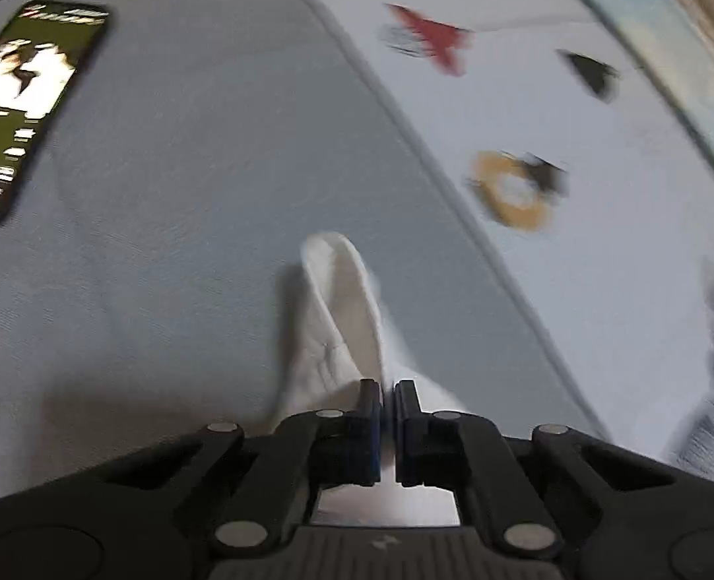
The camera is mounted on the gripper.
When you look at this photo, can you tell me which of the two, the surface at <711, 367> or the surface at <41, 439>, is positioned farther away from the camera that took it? the surface at <711, 367>
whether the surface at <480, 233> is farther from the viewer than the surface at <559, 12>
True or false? false
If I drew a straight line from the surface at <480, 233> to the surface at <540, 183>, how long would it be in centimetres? approx. 6.7 cm
